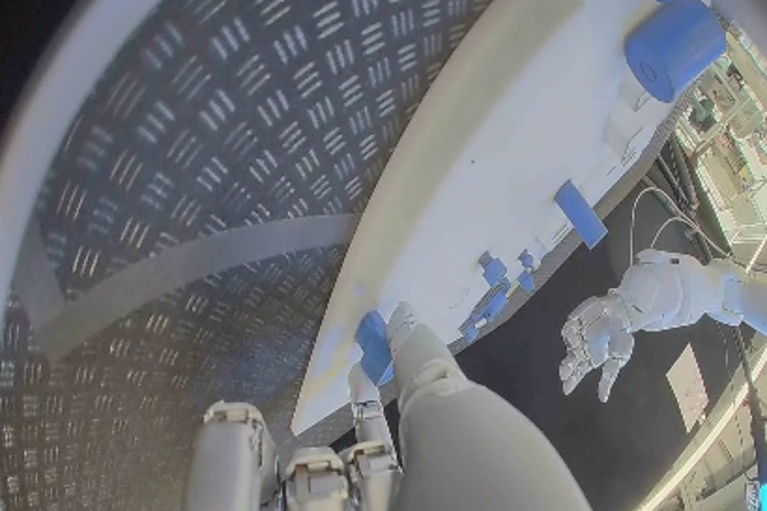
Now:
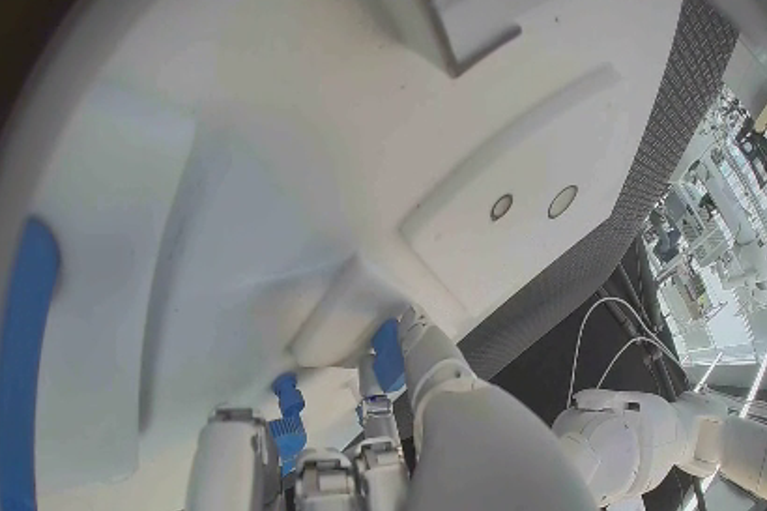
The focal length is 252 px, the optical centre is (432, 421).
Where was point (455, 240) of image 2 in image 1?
[593, 186]
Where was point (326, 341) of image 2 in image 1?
[548, 229]
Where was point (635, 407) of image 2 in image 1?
[675, 262]
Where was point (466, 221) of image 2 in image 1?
[598, 179]
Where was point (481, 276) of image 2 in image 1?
[592, 195]
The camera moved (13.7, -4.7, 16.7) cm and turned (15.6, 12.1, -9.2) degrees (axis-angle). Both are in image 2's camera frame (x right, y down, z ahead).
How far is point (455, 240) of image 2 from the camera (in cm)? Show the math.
Same point in image 1: (593, 186)
Lens distortion: too large to triangulate
Depth by eye ≈ 10.1 cm
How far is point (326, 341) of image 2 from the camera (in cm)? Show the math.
Same point in image 1: (548, 229)
Lens distortion: too large to triangulate
Depth by eye ≈ 10.7 cm
